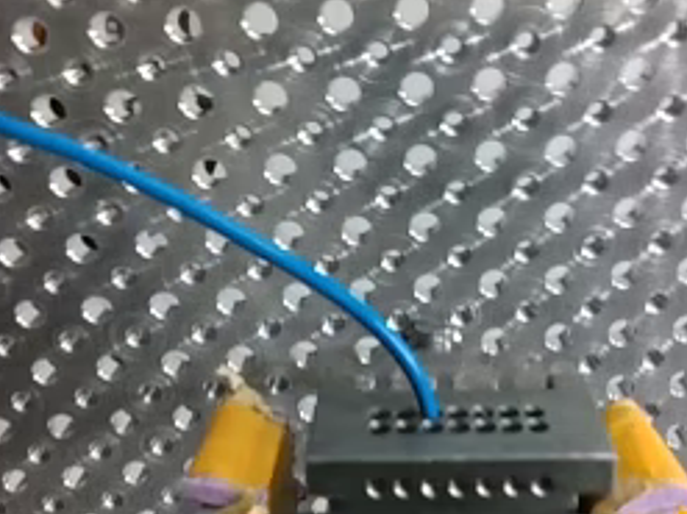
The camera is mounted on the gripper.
Depth-wise, which is further back, the point at (65,509) or the point at (443,257)? Answer in a sentence. In this photo, of the point at (65,509) and the point at (443,257), the more distant one is the point at (65,509).
distance camera the point at (374,276)
Answer in a sentence. From the viewpoint of this photo, the point at (374,276) is 9.9 in away.
How far from the camera would you say the point at (643,76) is? Answer in a sentence. Seen from the camera, the point at (643,76) lies at a depth of 8.8 in.
please estimate depth for the point at (260,20)
Answer in a sentence. The depth of the point at (260,20) is 8.9 in.
Tell me the distance from the viewpoint to the point at (671,120). Answer in a sentence. The depth of the point at (671,120) is 9.0 in.
How much distance separates the camera from the point at (671,179)? Answer in a sentence. The point at (671,179) appears at a camera distance of 9.2 in.
